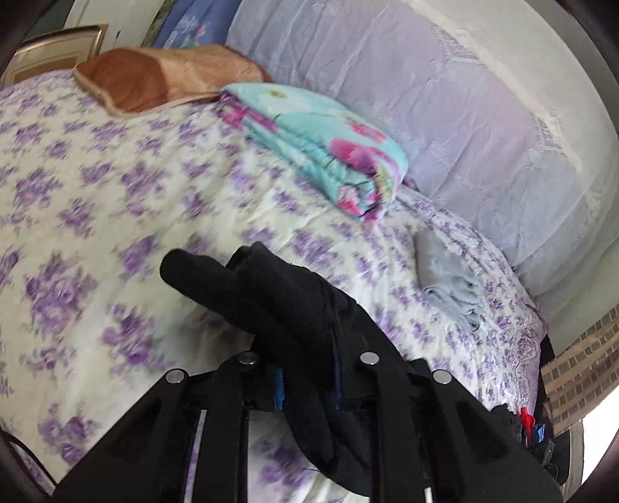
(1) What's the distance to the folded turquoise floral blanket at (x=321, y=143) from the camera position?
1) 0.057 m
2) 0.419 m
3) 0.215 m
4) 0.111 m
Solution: 2
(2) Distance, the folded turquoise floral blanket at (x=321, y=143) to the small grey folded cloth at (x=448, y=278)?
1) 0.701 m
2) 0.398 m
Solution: 2
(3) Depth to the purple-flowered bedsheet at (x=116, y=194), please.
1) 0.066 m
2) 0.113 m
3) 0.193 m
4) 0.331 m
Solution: 3
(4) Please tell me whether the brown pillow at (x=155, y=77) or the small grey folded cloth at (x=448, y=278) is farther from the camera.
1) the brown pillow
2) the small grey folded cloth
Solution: 2
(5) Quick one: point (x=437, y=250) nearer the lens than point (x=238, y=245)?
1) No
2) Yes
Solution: 1
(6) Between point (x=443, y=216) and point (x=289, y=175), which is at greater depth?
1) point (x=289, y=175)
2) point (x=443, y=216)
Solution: 2
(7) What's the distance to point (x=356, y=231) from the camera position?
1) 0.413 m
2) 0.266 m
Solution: 1
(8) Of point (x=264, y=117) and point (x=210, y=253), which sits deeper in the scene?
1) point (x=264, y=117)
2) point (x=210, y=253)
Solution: 1
